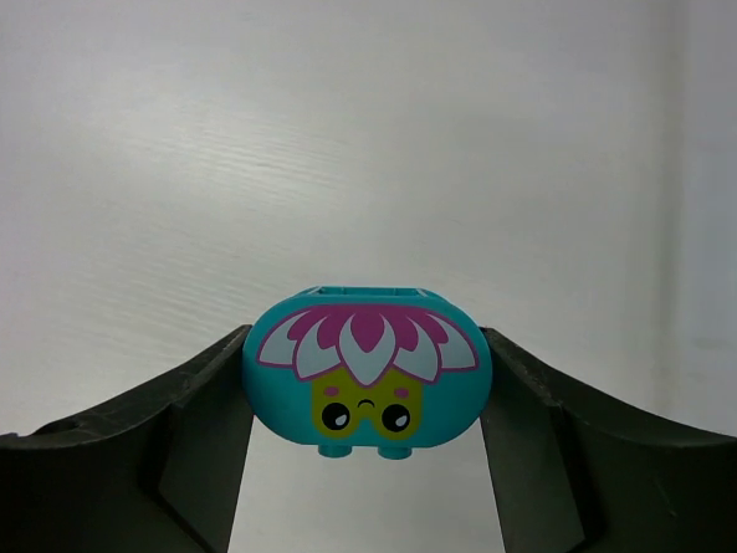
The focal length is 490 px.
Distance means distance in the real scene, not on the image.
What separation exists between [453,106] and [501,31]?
0.047 meters

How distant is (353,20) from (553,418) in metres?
0.232

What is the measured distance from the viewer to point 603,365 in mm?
249

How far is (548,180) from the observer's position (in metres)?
0.249

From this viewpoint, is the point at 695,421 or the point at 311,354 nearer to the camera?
the point at 311,354

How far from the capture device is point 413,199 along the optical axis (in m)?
0.249

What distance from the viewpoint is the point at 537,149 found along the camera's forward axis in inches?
9.81

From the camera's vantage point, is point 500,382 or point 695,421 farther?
point 695,421

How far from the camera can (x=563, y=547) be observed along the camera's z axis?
78 millimetres

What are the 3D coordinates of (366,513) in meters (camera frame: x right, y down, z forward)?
(-0.001, 0.120, 0.248)

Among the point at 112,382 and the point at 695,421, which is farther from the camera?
the point at 112,382

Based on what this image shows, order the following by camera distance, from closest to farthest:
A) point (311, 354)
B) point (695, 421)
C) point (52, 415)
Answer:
point (311, 354), point (695, 421), point (52, 415)

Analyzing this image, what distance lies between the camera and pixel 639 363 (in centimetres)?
24.9

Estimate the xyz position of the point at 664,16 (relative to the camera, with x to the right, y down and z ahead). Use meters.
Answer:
(0.153, -0.134, 0.249)

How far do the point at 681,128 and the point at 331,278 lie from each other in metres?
0.196

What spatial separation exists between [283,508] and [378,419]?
0.163m

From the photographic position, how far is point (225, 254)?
248mm

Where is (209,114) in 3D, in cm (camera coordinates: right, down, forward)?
(-8.1, -8.3, 24.8)

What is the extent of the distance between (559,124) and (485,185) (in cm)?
5.0

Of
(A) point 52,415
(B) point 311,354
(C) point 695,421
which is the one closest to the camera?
(B) point 311,354

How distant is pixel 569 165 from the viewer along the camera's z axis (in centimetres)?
24.9

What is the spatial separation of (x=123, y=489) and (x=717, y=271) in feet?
0.815

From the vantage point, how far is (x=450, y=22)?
9.81 inches
